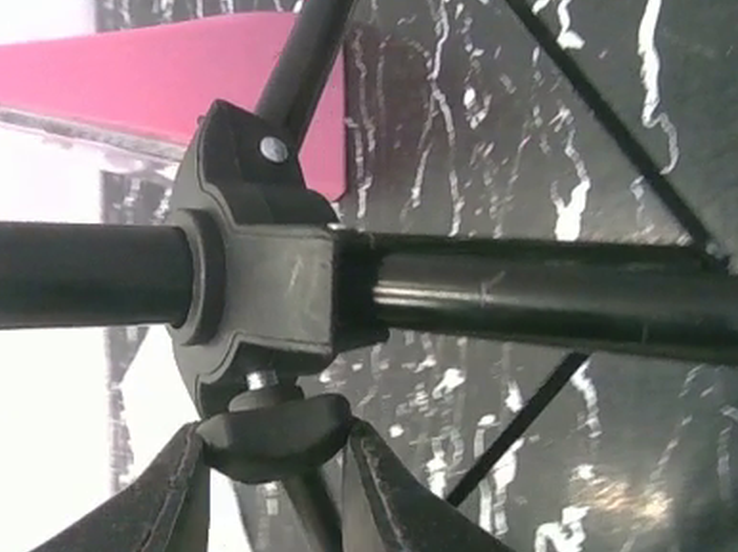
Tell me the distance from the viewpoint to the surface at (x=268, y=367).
0.135 m.
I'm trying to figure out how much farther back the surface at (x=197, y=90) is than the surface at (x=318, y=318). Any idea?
0.284 m.
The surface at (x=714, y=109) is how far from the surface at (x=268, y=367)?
0.193 m.
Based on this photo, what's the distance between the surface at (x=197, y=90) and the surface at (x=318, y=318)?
0.314 m.
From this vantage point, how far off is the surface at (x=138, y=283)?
0.130 m.
